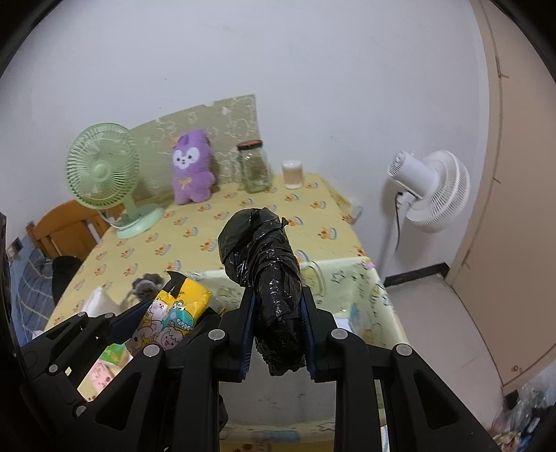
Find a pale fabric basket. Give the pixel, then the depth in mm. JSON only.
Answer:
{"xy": [365, 289], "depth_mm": 190}

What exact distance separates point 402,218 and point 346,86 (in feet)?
1.529

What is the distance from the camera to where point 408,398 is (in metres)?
0.041

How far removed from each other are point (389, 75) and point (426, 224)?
506 millimetres

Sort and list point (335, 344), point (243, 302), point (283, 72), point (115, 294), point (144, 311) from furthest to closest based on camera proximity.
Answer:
1. point (283, 72)
2. point (115, 294)
3. point (144, 311)
4. point (243, 302)
5. point (335, 344)

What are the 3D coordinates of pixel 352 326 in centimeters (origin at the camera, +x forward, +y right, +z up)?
(22.1, 8.7, -10.0)

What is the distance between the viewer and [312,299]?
10.1 cm

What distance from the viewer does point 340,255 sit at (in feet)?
1.135

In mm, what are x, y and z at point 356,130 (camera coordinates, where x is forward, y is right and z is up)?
(602, 264, 357)

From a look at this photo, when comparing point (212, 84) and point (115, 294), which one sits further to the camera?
point (212, 84)

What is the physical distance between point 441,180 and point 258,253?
65.6 cm

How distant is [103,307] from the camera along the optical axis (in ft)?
0.769

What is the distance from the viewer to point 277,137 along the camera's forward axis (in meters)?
0.613

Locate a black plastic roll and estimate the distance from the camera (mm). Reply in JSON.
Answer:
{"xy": [269, 278], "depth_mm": 101}

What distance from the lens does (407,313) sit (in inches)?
37.18

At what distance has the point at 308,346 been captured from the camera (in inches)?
3.13

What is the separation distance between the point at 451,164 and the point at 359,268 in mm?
564

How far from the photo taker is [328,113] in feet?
1.874

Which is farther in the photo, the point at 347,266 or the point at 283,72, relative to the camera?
the point at 283,72
